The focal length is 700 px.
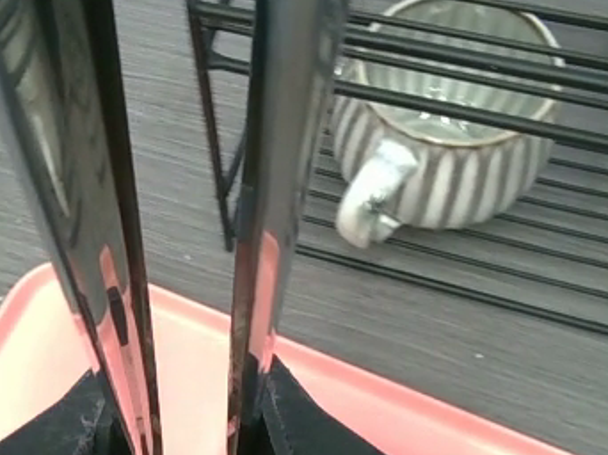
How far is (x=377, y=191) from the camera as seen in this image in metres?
0.29

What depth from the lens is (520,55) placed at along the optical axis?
331mm

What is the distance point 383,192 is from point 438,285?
0.285 ft

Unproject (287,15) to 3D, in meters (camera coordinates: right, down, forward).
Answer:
(-0.002, -0.017, 0.057)

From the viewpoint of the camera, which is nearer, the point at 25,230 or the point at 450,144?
the point at 450,144

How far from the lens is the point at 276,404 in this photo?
0.342ft

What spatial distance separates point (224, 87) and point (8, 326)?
188 millimetres

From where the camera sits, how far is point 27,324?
34.1 cm

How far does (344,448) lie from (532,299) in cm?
29.0

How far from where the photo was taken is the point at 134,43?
17.25 inches

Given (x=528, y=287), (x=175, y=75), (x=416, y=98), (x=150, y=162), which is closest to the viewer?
(x=416, y=98)

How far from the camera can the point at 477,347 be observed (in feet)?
1.13

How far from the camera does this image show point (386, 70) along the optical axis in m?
0.31

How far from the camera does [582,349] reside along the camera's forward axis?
346mm

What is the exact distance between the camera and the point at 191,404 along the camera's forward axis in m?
0.32

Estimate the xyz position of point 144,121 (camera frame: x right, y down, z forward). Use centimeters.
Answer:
(-9.4, -6.2, 40.9)

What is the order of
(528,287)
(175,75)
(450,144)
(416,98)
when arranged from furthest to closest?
(175,75) > (528,287) > (450,144) > (416,98)

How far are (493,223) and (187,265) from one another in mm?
160

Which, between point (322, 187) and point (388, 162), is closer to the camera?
point (388, 162)

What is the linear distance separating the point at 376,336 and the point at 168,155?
0.512 feet

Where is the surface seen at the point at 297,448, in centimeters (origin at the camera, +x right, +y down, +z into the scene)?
(-0.1, 2.8, 8.7)

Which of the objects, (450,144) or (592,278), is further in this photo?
(592,278)
